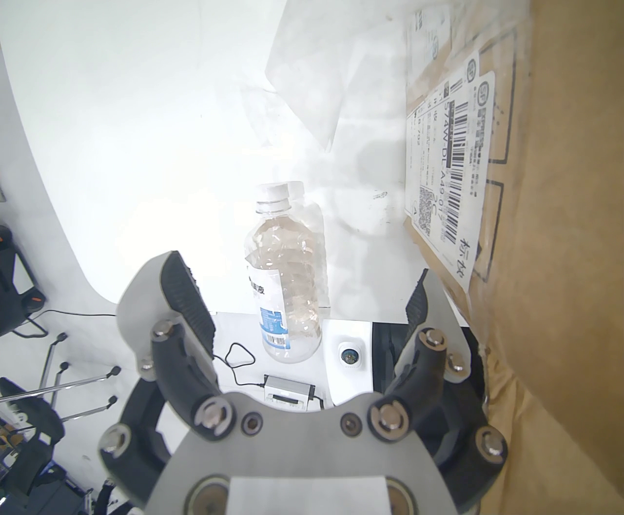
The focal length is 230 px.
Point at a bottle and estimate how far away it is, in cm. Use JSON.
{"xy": [280, 246], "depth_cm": 21.8}
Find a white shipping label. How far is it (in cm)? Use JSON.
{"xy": [265, 281], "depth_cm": 20.5}
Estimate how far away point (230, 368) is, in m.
1.273
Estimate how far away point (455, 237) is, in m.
0.100
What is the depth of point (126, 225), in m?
0.291
